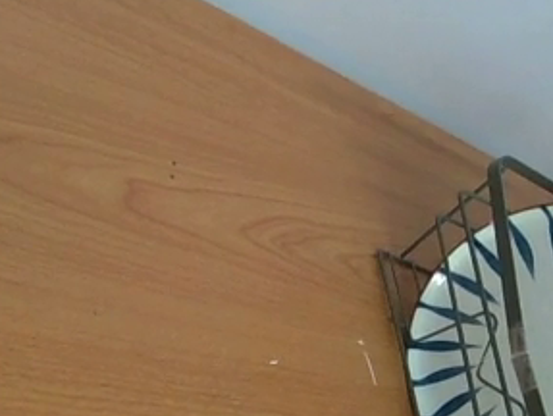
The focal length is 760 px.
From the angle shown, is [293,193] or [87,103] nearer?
[87,103]

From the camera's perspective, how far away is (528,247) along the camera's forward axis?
0.544m

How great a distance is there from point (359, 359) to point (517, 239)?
0.143 metres

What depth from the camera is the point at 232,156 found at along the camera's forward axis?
523mm

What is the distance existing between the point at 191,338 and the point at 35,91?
0.546 ft

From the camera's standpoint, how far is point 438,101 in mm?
759

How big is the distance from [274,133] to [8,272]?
10.35 inches

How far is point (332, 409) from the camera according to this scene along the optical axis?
479 mm

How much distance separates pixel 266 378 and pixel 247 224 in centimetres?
10.5

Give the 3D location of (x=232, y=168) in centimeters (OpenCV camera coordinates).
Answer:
(-3.1, -2.7, 51.7)

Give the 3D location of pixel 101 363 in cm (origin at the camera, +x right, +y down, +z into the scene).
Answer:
(-8.9, 7.8, 37.3)

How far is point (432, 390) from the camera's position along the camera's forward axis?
538 millimetres

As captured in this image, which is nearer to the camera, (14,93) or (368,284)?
(14,93)

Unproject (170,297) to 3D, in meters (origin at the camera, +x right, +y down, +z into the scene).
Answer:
(-0.061, 0.051, 0.425)

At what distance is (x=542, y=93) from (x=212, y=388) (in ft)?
1.657

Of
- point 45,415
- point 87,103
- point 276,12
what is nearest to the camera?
point 45,415

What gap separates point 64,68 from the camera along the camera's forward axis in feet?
1.469

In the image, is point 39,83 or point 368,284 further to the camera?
point 368,284

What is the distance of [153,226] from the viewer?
44.2 centimetres

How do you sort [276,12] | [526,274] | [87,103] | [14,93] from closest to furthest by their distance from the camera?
[14,93] → [87,103] → [526,274] → [276,12]

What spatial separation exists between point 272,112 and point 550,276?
230mm

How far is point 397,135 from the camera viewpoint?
0.708m

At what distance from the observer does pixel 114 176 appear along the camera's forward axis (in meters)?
0.437
